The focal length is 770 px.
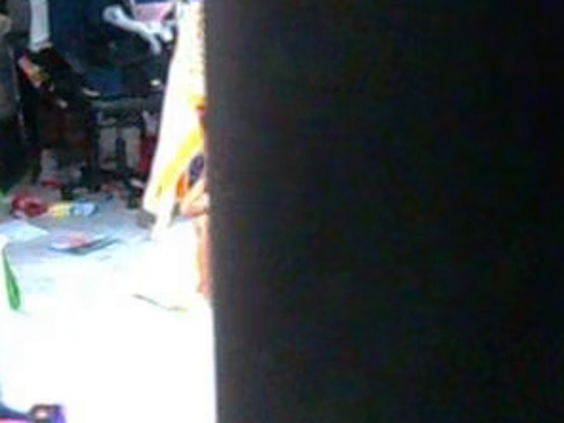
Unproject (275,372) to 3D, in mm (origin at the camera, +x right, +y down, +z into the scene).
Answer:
(-1, 14, 68)

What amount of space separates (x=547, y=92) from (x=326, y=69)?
17 millimetres

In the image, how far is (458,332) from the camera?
2.43 inches

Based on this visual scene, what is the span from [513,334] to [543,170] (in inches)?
0.51

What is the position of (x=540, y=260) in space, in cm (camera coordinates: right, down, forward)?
(2.0, 0.4, 6.0)

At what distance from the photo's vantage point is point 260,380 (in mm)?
69

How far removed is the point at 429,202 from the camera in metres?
0.061

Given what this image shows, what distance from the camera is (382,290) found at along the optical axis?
0.063 meters

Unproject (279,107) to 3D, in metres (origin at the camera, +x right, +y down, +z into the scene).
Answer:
(0.000, -0.008, 0.063)

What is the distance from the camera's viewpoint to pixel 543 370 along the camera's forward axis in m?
0.061

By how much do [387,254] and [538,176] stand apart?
13 mm

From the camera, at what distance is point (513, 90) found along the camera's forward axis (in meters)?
0.059

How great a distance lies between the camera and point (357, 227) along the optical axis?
6.2 centimetres

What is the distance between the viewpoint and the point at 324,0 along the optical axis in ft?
0.199

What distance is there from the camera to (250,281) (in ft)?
0.221
